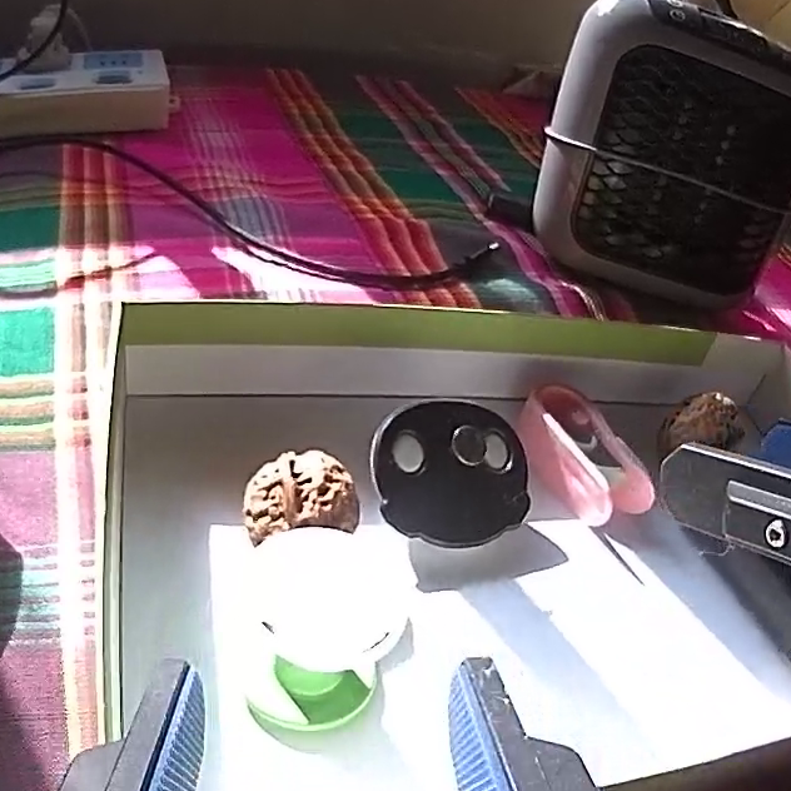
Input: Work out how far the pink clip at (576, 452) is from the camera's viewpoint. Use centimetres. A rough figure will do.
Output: 22 cm
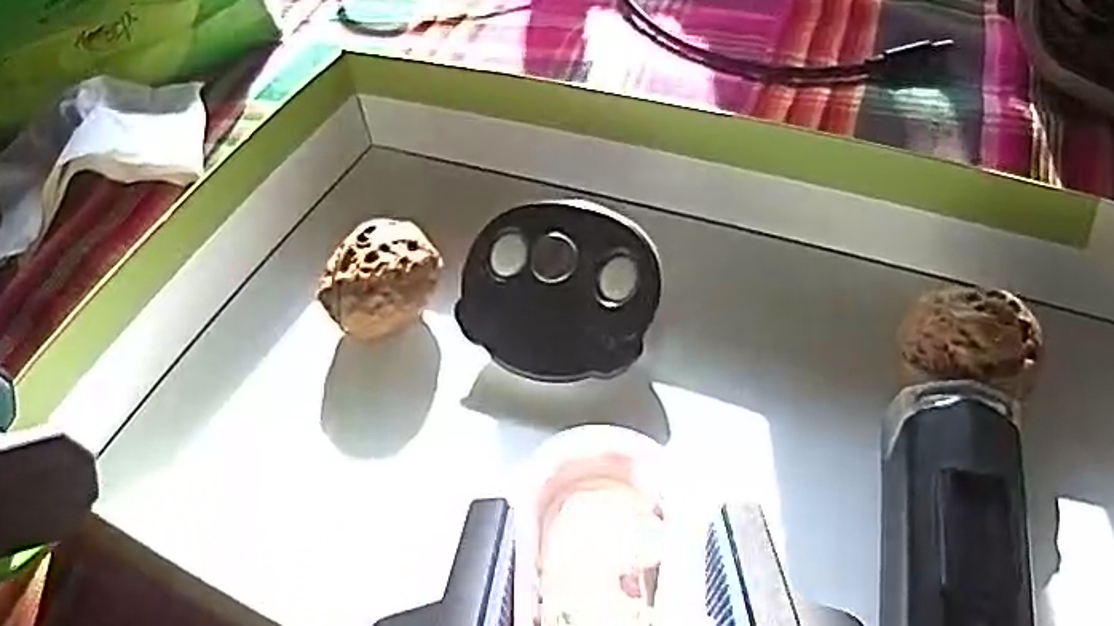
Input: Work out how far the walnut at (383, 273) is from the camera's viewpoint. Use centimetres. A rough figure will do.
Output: 22 cm
